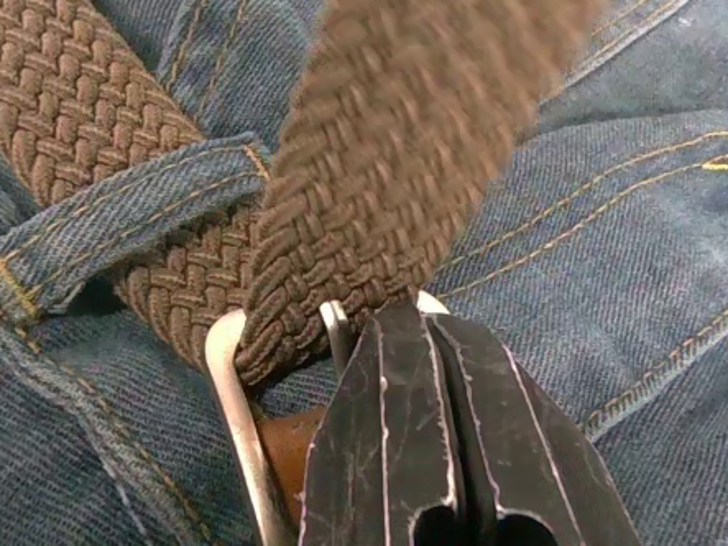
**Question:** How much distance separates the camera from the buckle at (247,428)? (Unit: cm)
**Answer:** 9.0 centimeters.

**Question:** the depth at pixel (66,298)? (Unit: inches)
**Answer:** 3.9 inches.

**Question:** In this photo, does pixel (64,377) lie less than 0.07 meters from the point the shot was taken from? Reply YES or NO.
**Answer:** NO.

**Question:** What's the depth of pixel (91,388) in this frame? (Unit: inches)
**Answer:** 3.8 inches.

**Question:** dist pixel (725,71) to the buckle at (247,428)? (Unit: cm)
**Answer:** 17.0 centimeters.

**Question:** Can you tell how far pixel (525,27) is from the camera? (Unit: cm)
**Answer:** 7.4 centimeters.

